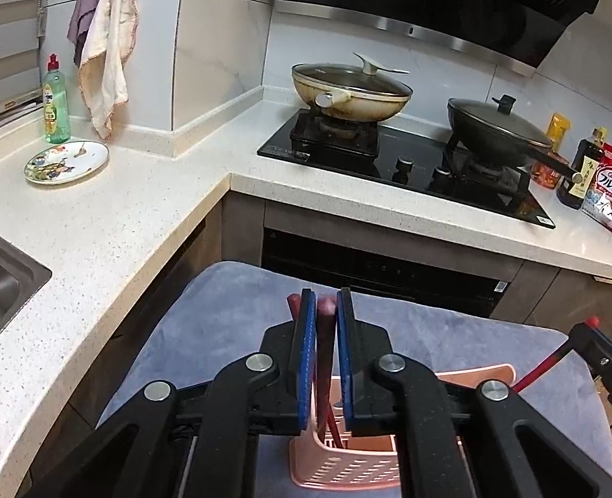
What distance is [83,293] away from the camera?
0.35m

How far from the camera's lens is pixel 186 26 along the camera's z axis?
519 millimetres

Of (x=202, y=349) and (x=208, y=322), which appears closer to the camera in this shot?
(x=202, y=349)

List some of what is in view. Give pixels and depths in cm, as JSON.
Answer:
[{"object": "pink basket", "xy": [357, 472], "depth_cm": 23.2}, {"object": "blue-covered table", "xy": [227, 325], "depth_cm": 42.7}]

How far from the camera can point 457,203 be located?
688mm

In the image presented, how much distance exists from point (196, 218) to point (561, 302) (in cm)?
89.3

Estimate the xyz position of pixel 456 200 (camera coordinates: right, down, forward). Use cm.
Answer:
(33.9, -10.3, 69.2)

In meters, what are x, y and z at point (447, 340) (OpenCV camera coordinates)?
(0.209, 0.142, 0.458)

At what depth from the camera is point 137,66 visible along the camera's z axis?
549mm

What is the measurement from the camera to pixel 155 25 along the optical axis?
1.619 feet

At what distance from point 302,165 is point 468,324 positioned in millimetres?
471

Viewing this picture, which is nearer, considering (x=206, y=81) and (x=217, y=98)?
(x=206, y=81)

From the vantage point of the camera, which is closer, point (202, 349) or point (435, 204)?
point (202, 349)

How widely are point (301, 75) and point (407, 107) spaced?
48.2cm

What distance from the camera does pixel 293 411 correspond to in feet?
0.22

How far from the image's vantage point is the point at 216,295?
0.47 meters

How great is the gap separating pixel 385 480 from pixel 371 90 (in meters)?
0.72

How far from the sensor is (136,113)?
24.10 inches
